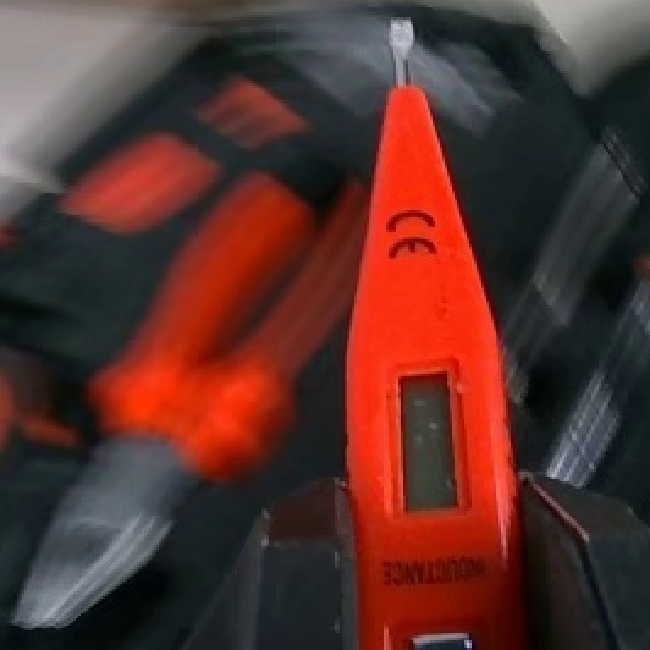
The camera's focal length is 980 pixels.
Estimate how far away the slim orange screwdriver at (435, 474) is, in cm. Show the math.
True span ~ 1.5 cm
Opposite edges: (347, 478), (514, 472)
Apparent span = sqrt((514 - 347)**2 + (478 - 472)**2) = 167 px
Distance = focal length * true span / apparent span = 980 * 1.5 / 167 = 8.8 cm
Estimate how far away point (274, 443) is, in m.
0.22
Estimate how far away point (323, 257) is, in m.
0.26
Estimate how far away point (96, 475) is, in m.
0.22
